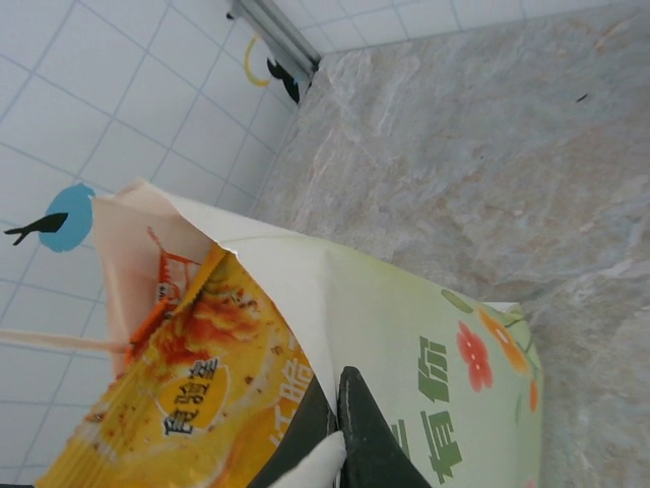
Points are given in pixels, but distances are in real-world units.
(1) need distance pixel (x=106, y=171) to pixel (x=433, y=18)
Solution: 443 millimetres.
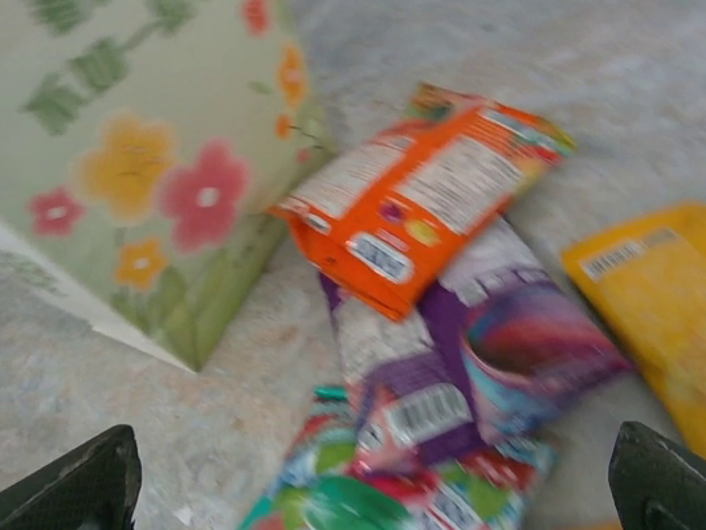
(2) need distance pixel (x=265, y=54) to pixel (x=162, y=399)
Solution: 226 millimetres.
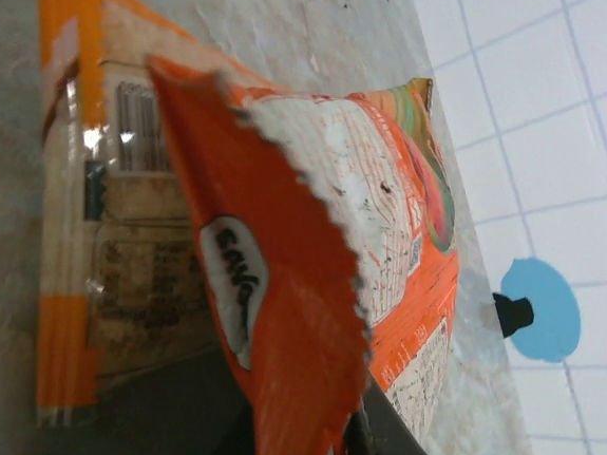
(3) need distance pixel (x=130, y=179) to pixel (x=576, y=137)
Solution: 357 millimetres.
